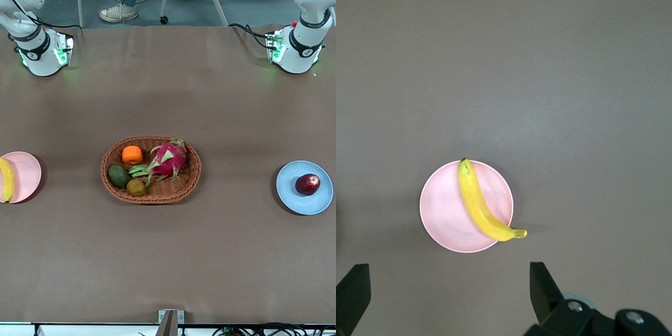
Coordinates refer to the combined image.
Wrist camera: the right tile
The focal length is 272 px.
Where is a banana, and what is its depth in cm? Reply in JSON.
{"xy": [480, 207], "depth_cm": 54.7}
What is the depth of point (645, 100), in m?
0.562
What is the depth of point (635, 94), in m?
0.562
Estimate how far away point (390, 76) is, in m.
0.583
